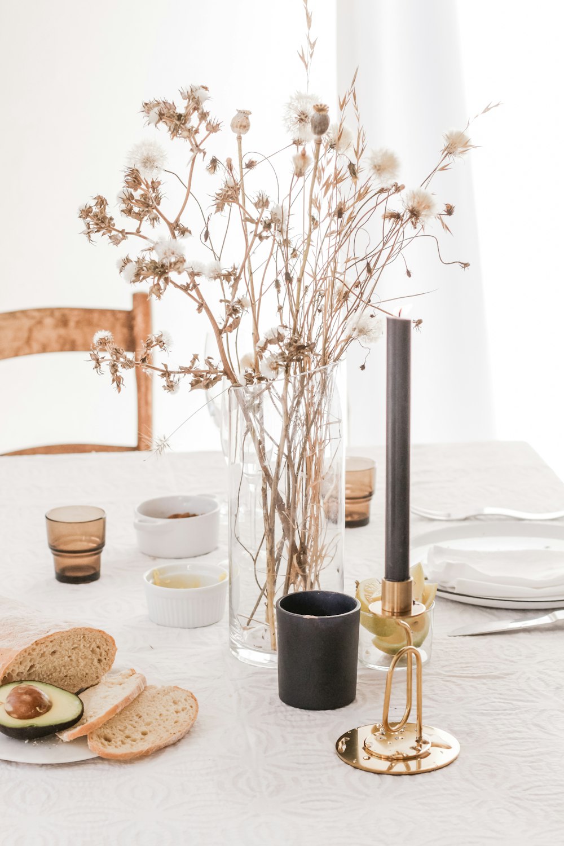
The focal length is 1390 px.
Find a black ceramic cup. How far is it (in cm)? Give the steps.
Location: (317, 649)
Opposite edges: (316, 710), (318, 590)
Size in pixels = sqrt((318 - 316)^2 + (710 - 590)^2) = 120 px
Real size ≈ 10.6 cm
Distance from the camera = focal length * real size / size in pixels = 1390 * 10.6 / 120 = 122.8 cm
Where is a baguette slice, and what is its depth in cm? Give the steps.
Location: (146, 724)
Opposite edges: (92, 751), (195, 699)
Size in pixels = sqrt((195 - 92)^2 + (751 - 699)^2) = 115 px
Real size ≈ 9.9 cm
Distance from the camera = focal length * real size / size in pixels = 1390 * 9.9 / 115 = 119.7 cm
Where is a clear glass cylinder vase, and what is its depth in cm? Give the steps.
Location: (282, 502)
Opposite edges: (262, 664), (300, 372)
Size in pixels = sqrt((300 - 262)^2 + (664 - 372)^2) = 294 px
Real size ≈ 27.9 cm
Distance from the camera = focal length * real size / size in pixels = 1390 * 27.9 / 294 = 131.9 cm
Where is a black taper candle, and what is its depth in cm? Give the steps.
Location: (397, 446)
Opposite edges: (397, 317), (397, 578)
Size in pixels = 578 - 317 = 261 px
Real size ≈ 22.0 cm
Distance from the camera = focal length * real size / size in pixels = 1390 * 22.0 / 261 = 117.2 cm
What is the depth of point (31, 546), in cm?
172.0
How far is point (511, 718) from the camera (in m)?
1.219
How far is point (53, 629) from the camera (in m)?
1.238
